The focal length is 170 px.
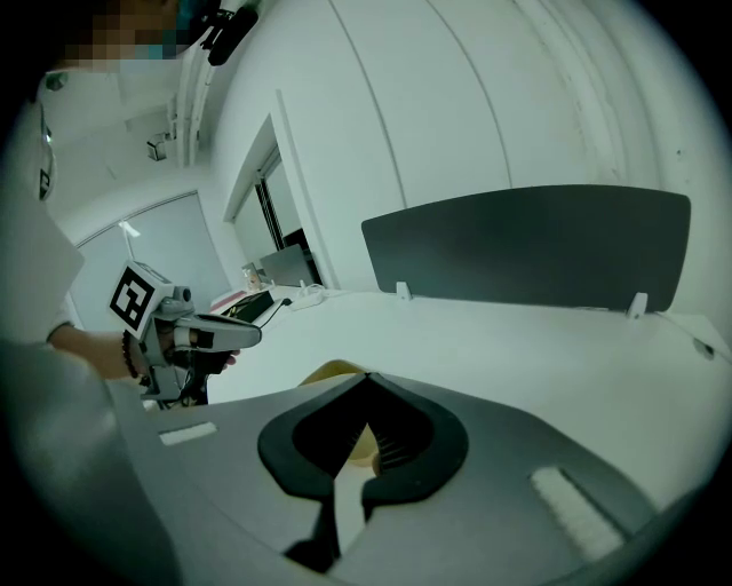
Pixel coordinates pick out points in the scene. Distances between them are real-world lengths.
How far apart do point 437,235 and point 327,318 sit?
1.350ft

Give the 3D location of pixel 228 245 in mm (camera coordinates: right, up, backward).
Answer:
(-2136, 677, -2182)

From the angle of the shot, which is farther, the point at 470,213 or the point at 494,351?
the point at 470,213

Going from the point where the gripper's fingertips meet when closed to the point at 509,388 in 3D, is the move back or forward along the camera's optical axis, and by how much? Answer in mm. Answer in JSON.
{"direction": "forward", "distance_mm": 81}

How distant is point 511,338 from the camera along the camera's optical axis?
263 mm

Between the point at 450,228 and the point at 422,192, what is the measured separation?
0.190 m

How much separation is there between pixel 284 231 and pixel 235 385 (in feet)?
4.426

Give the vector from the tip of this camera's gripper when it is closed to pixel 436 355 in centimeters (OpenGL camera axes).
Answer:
(13.6, -7.0, -19.1)

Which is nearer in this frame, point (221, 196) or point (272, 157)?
point (272, 157)

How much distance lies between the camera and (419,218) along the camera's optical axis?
0.379 meters

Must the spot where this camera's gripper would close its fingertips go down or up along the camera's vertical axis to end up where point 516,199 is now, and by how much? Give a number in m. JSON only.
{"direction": "up", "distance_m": 0.218}

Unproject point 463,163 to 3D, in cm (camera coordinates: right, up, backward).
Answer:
(24.9, 32.8, -35.3)

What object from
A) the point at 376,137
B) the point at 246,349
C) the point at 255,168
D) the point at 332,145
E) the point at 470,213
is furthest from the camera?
the point at 255,168

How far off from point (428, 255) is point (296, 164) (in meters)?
0.766

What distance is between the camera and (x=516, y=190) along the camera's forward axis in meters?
0.228

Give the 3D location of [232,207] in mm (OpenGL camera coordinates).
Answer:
(-1730, 1053, -1760)

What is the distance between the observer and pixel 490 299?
0.363 meters

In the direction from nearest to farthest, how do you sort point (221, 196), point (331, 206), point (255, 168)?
point (331, 206) < point (255, 168) < point (221, 196)

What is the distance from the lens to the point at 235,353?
18.7 centimetres

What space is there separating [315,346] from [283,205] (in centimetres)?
128.8

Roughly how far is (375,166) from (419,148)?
15.6 centimetres

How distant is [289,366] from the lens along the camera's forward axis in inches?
14.93

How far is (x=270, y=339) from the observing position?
1.730 ft

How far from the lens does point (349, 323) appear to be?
493mm

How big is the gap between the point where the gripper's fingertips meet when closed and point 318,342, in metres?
0.372

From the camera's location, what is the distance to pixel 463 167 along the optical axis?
14.15 inches

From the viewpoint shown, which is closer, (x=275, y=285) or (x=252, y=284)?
(x=252, y=284)
